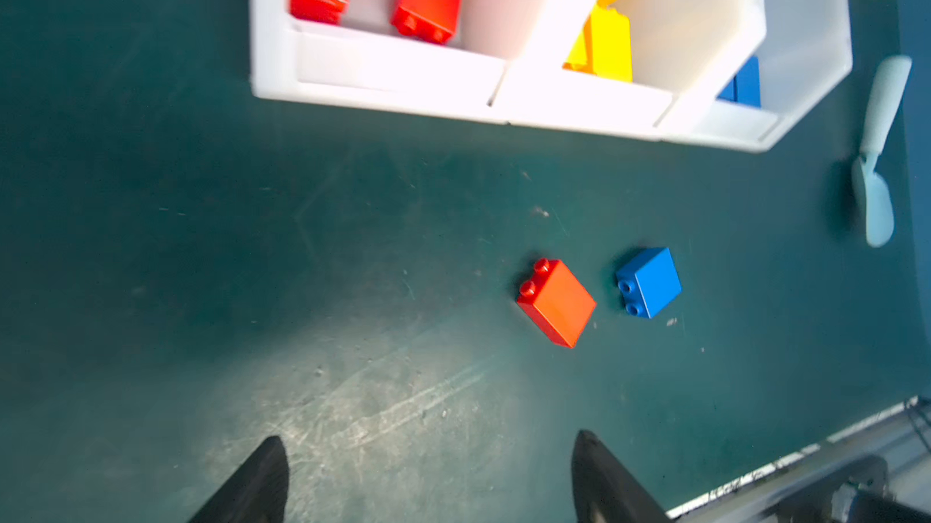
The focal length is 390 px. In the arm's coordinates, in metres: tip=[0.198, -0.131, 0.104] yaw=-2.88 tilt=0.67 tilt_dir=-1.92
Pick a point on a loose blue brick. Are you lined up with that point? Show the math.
Loose blue brick: pixel (648, 282)
Going straight down, the gripper lands at: (338, 349)
Error right in the picture ≈ 0.200 m
Error up in the picture ≈ 0.023 m
Picture right, in the arm's axes = (cos(yaw), sin(yaw)) = (cos(-2.88), sin(-2.88)) = (-0.966, -0.259)
Picture up, in the arm's axes = (-sin(yaw), cos(yaw)) = (0.259, -0.966)
Move = error right · picture right + error up · picture up = 0.200 · (-0.966, -0.259) + 0.023 · (0.259, -0.966) = (-0.187, -0.074) m
New position = tip + move = (0.198, -0.131) + (-0.187, -0.074) = (0.011, -0.205) m
Distance to move = √((-0.187)² + (-0.074)²) = 0.201 m
Lined up (within 0.02 m)? 0.201 ≥ 0.02, so no
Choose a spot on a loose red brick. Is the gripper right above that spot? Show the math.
Loose red brick: pixel (555, 302)
Going straight down, the gripper lands at: (338, 349)
Error right in the picture ≈ 0.120 m
Error up in the picture ≈ 0.015 m
Picture right, in the arm's axes = (cos(yaw), sin(yaw)) = (cos(-2.88), sin(-2.88)) = (-0.966, -0.259)
Picture up, in the arm's axes = (-sin(yaw), cos(yaw)) = (0.259, -0.966)
Move = error right · picture right + error up · picture up = 0.120 · (-0.966, -0.259) + 0.015 · (0.259, -0.966) = (-0.112, -0.046) m
New position = tip + move = (0.198, -0.131) + (-0.112, -0.046) = (0.086, -0.177) m
Distance to move = √((-0.112)² + (-0.046)²) = 0.121 m
Lined up (within 0.02 m)? 0.121 ≥ 0.02, so no
